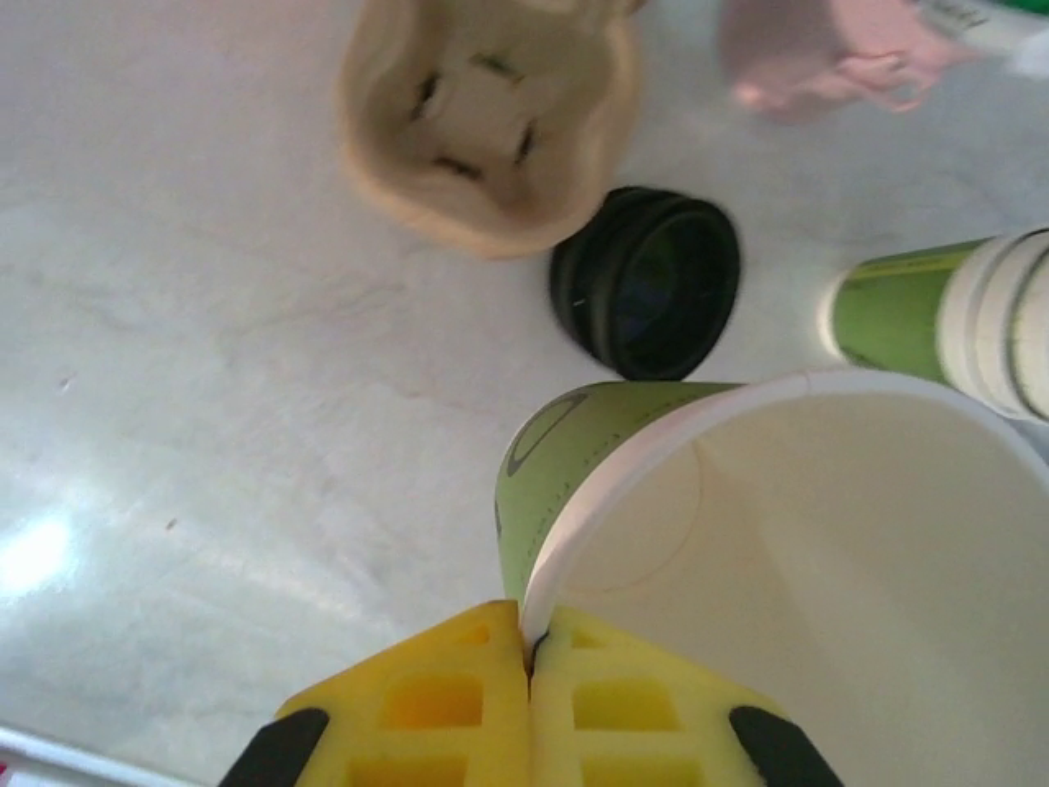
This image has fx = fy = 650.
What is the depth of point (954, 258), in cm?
29.8
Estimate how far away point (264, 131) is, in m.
0.298
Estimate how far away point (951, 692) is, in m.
0.121
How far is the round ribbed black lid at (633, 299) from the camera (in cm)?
29.4
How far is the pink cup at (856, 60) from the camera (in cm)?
31.1
